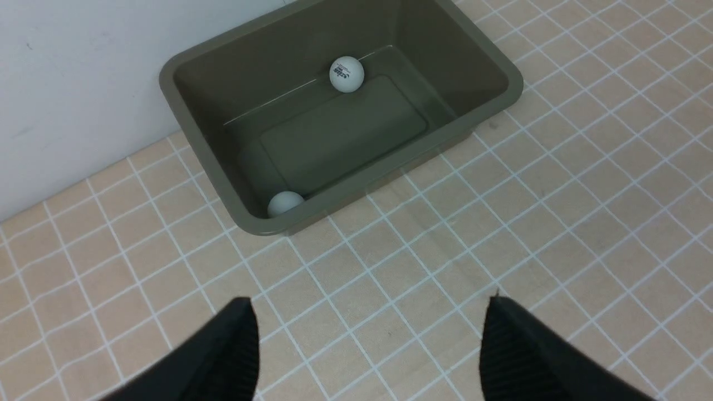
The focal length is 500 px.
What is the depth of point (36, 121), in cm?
46.7
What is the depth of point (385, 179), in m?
0.533
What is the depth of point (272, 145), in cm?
56.4
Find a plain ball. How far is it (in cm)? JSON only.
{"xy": [345, 70], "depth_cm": 56.7}
